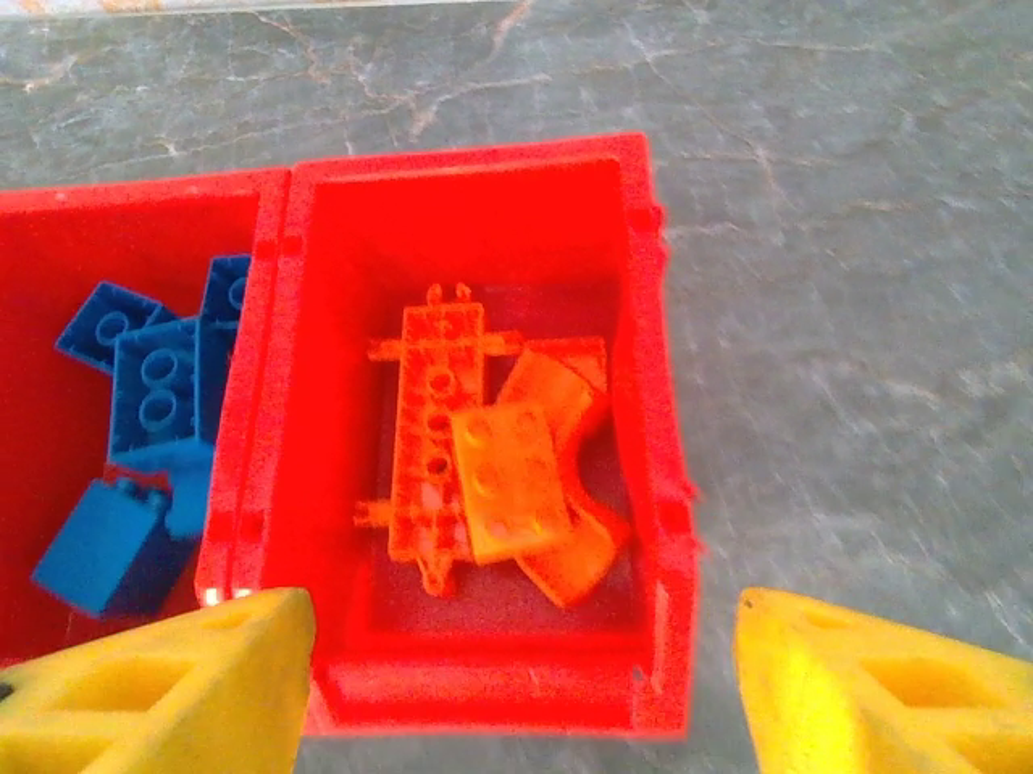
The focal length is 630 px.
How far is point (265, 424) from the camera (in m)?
0.181
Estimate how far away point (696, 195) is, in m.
0.284
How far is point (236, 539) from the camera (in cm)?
16.8
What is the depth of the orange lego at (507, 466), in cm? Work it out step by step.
True size ≈ 4.8 cm
Opposite edges: (495, 406), (524, 552)
Apparent size = sqrt((524 - 495)^2 + (552 - 406)^2) = 149 px
Distance from the camera = focal length * true size / apparent size = 630 * 4.8 / 149 = 20.3 cm
